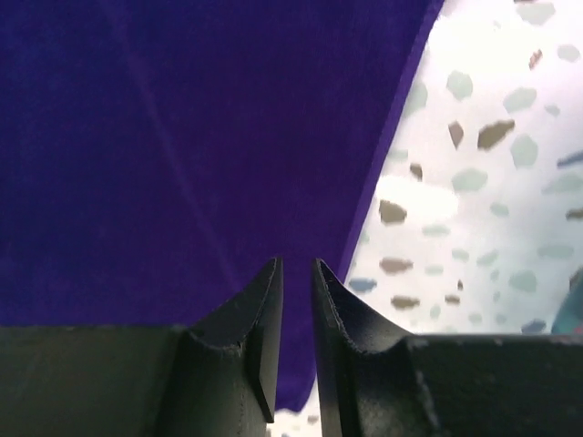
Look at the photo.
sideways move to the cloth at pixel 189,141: 6.2 centimeters left.
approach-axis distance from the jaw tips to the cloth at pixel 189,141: 8.8 centimeters.
